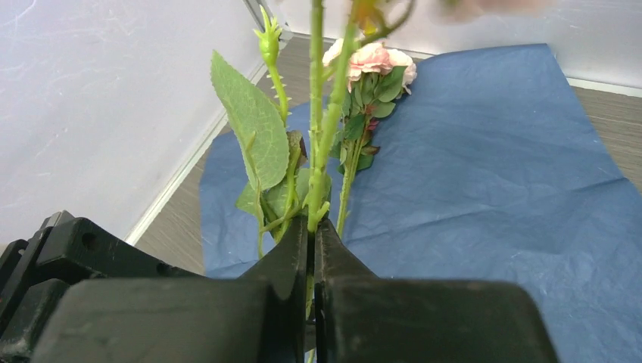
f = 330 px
Where along the depth axis is pixel column 128, row 38, counting from the camera?
a: 1011 mm
b: 1921 mm
c: 532 mm
c: 532 mm
What's the distance to pixel column 540, row 170 from the camera position?
a: 198 mm
b: 388 mm
b: 388 mm
Compared with pixel column 25, row 66, is pixel column 172, row 146 closer to the camera?
a: Yes
b: No
b: No
Quick one: pixel column 281, row 204 or pixel column 106, row 104, which is farther out from the camera?
a: pixel column 106, row 104
b: pixel column 281, row 204
a: pixel column 106, row 104
